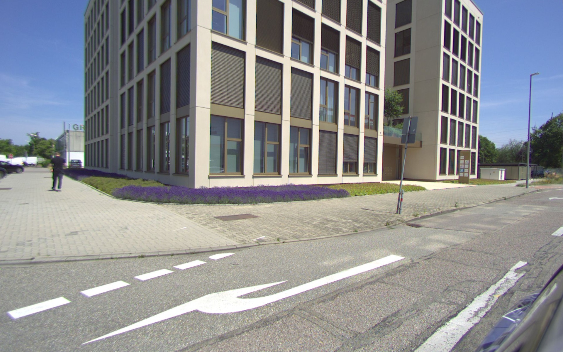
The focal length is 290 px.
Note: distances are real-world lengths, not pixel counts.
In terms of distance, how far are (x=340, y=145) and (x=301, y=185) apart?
18.5ft

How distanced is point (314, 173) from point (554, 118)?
86097 millimetres

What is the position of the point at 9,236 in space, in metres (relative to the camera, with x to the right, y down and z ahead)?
(-5.65, 1.30, 6.14)

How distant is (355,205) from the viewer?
40.4 feet

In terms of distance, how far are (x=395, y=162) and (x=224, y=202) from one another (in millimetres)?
28537

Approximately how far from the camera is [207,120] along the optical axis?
47.4 feet

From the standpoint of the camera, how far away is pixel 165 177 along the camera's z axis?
17.2 m

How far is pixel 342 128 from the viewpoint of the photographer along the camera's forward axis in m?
21.3

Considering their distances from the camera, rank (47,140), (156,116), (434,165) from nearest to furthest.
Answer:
(156,116) → (434,165) → (47,140)

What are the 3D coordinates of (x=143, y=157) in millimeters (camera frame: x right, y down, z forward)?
(-9431, -1026, 20522)

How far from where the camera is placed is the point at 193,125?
46.6ft

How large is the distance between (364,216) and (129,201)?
8.64 m

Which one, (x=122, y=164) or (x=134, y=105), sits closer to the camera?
(x=134, y=105)

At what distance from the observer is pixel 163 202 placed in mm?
10690

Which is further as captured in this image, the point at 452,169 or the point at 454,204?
the point at 452,169

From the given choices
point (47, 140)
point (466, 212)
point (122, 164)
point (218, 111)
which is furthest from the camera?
point (47, 140)

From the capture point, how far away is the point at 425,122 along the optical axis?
33.7 m

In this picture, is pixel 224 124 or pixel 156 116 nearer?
pixel 224 124

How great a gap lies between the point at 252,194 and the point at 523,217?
9.71m

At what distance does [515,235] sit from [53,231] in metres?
11.0

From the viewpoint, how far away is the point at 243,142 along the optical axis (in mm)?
15914

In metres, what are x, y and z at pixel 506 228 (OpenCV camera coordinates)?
(6.33, 1.49, 8.05)

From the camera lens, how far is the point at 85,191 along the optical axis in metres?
13.9
